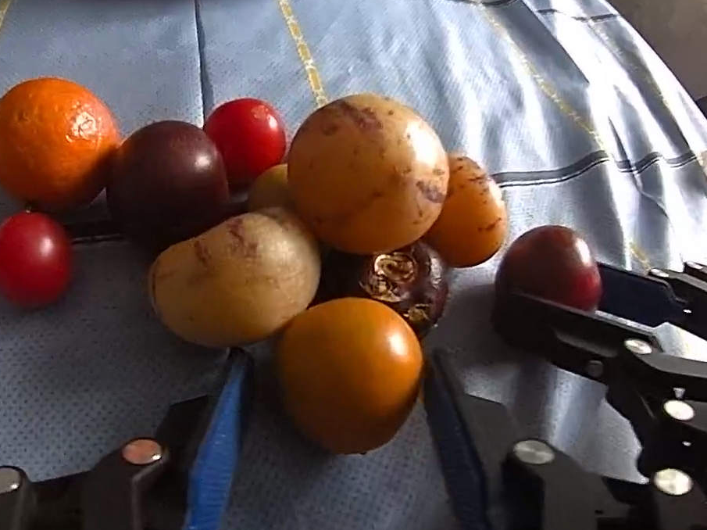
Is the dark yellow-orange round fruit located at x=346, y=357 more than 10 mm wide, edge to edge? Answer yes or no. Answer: Yes
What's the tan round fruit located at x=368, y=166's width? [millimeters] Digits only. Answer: 42
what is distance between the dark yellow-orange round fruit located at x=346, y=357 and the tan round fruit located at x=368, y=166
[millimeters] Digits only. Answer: 45
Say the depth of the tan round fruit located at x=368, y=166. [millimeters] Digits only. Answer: 115
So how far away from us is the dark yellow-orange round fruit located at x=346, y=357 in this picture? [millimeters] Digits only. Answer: 106
